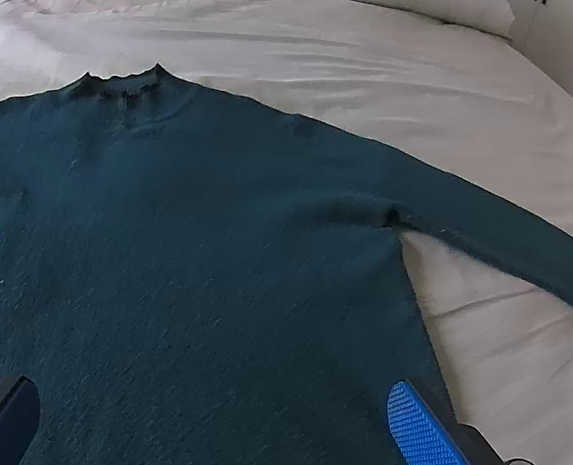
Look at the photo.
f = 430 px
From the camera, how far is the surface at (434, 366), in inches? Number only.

10.9

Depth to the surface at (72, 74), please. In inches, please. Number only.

18.9

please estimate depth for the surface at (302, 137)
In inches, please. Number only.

17.5

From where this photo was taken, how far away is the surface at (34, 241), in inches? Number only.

11.0

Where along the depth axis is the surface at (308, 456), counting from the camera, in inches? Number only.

8.5

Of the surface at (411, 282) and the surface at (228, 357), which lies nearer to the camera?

surface at (228, 357)

